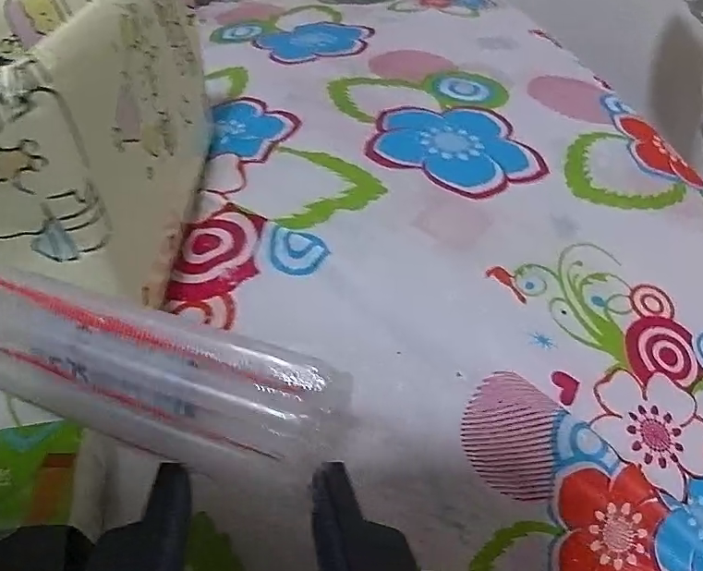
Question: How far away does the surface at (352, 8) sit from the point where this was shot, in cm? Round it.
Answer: About 43 cm

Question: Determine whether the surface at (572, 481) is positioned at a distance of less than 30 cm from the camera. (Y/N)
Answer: Y

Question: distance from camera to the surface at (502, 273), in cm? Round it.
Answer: About 19 cm

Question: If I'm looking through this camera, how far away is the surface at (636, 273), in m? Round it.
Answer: About 0.19 m

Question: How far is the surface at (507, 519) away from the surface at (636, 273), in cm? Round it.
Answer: About 11 cm

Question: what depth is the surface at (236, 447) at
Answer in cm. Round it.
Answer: About 10 cm

